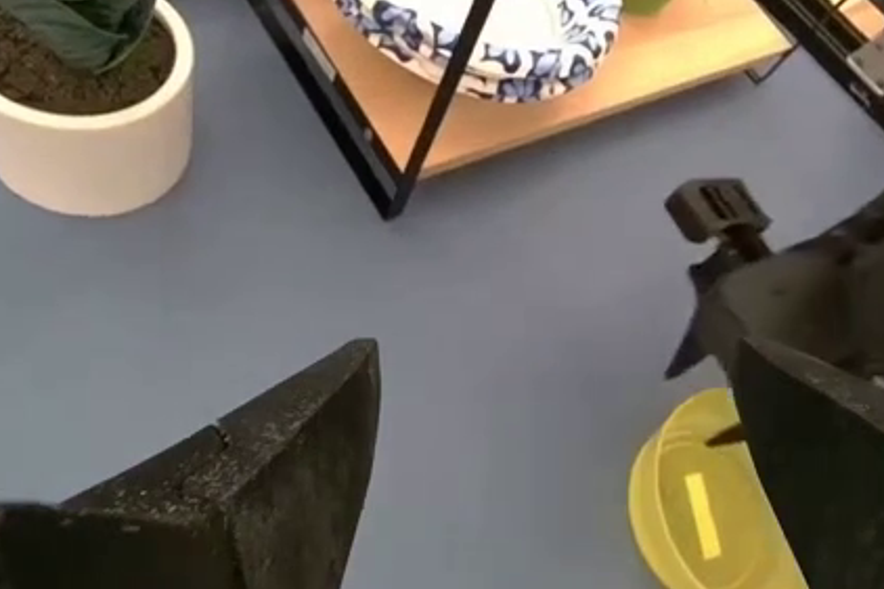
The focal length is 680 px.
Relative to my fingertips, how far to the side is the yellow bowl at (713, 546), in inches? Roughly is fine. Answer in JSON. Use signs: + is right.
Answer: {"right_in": 4}
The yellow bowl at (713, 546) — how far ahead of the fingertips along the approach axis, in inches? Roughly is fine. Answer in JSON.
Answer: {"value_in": 8}
